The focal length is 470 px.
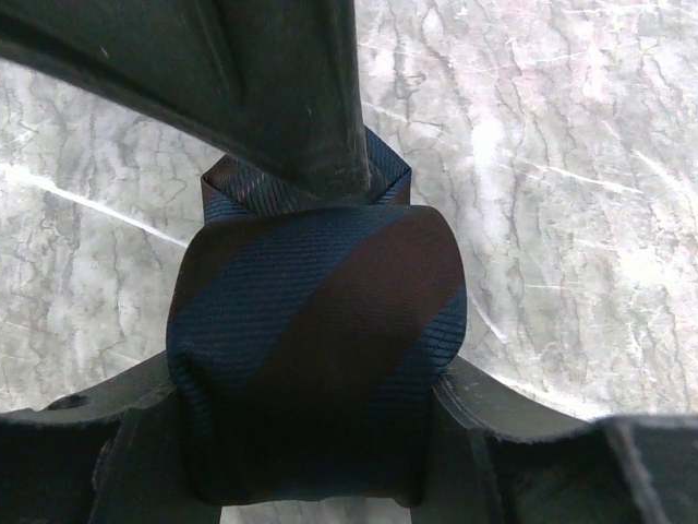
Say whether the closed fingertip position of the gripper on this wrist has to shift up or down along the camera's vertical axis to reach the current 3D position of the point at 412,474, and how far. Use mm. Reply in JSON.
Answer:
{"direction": "down", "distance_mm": 27}

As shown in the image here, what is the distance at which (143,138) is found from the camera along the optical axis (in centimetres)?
17.2

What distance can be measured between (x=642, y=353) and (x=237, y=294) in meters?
0.134

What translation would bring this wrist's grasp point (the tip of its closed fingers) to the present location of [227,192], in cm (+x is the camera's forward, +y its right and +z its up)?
(0.1, -3.0, 4.1)

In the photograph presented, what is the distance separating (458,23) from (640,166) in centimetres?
8.5

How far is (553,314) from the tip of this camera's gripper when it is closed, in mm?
76

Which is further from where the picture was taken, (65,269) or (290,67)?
(65,269)

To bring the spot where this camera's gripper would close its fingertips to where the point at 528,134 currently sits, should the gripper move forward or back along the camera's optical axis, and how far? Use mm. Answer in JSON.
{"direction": "forward", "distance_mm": 21}

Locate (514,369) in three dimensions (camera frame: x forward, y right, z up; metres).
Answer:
(0.153, 0.053, -0.035)

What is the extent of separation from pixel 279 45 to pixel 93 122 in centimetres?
12.4

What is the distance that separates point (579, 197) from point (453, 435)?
125mm

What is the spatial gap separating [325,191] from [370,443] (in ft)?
0.181

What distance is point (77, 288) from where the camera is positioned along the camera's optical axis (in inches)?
6.33

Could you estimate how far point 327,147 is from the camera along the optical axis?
101 millimetres

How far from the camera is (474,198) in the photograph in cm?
16.5

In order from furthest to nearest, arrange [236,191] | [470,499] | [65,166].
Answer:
[65,166], [236,191], [470,499]

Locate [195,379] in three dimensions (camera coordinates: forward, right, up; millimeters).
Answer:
(90, -30, -23)

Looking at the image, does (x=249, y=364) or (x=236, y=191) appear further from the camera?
(x=236, y=191)

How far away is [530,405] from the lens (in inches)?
3.03

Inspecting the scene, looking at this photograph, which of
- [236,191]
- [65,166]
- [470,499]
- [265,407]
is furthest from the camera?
[65,166]

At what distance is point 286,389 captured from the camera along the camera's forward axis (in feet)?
0.282

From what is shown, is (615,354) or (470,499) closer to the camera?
(470,499)

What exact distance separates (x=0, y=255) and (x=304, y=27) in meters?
0.147

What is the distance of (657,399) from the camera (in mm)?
150

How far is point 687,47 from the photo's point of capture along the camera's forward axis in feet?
0.578

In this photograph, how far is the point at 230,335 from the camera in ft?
0.291

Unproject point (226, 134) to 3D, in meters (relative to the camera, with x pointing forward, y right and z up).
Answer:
(0.093, -0.024, 0.025)
